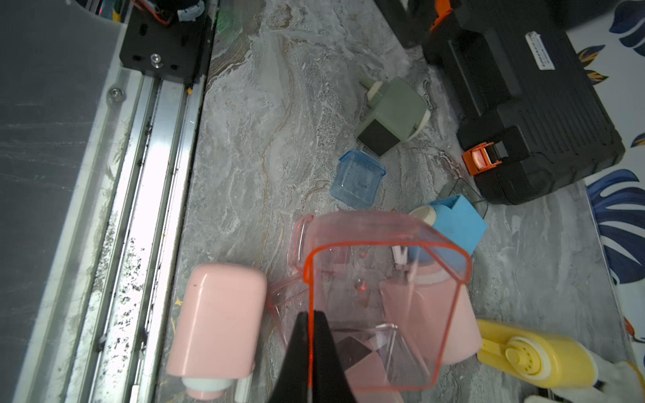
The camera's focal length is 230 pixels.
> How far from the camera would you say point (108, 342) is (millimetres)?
186mm.
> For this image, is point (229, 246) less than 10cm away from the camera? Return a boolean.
False
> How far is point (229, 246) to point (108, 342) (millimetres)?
115mm.
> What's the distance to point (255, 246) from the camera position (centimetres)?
23.8cm.
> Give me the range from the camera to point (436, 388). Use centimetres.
26.7cm.
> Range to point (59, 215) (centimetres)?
19.2cm.
